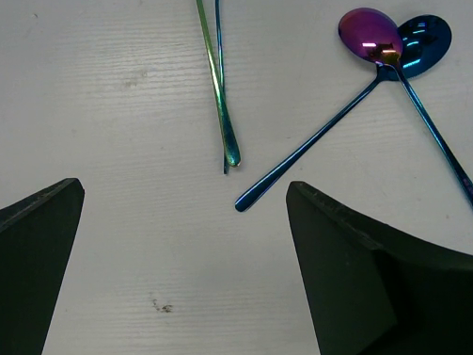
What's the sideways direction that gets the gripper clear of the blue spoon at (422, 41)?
left
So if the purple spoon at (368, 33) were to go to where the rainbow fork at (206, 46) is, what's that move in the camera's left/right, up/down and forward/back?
left by 12.2 centimeters / down by 0.4 centimeters / forward by 2.4 centimeters
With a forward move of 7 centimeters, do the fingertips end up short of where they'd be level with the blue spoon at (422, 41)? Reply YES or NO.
YES
